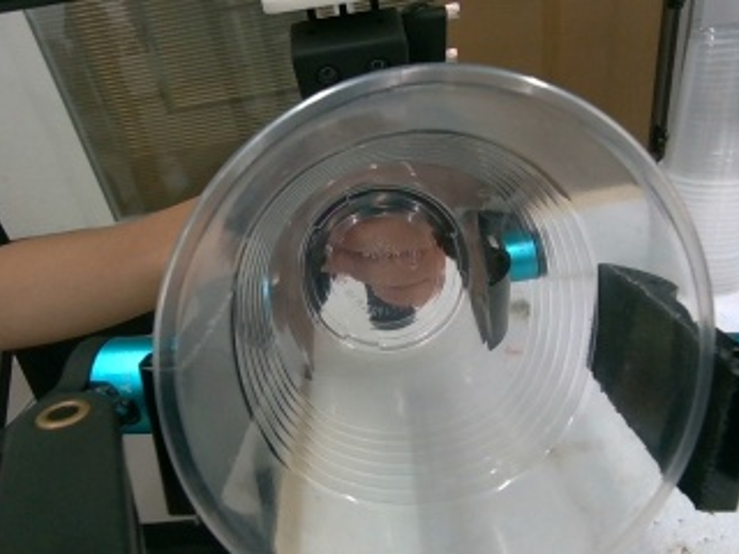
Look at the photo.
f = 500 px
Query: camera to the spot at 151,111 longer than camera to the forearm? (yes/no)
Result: Yes.
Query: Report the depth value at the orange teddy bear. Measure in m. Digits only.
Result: Not in frame.
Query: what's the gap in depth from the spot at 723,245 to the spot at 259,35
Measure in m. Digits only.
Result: 1.86
